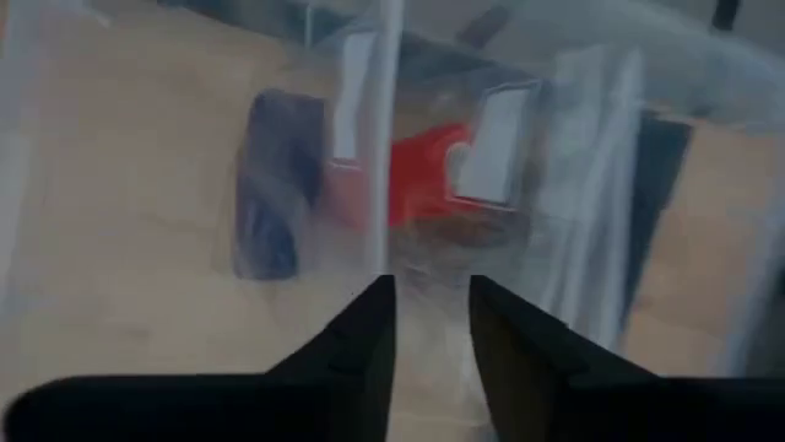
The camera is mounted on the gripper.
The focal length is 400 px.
Along the direction of approach, how far does the bandage seen at column 276, row 184 lie ahead of the tips? A rough figure will do. Reply in plain English. The axial distance from the jaws to the bandage seen at column 276, row 184 is 157 millimeters.
So is the bandage seen at column 276, row 184 left of the fingers, or right of them? Reply in plain English. Horizontally, the bandage seen at column 276, row 184 is offset from the gripper to the left.
